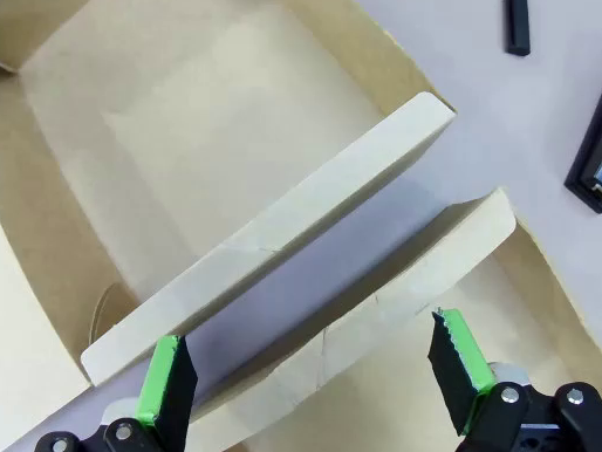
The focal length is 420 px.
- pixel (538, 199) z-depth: 9 inches
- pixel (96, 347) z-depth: 6 inches
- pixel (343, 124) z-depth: 10 inches
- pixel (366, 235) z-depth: 9 inches
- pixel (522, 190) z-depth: 9 inches
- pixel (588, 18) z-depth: 9 inches
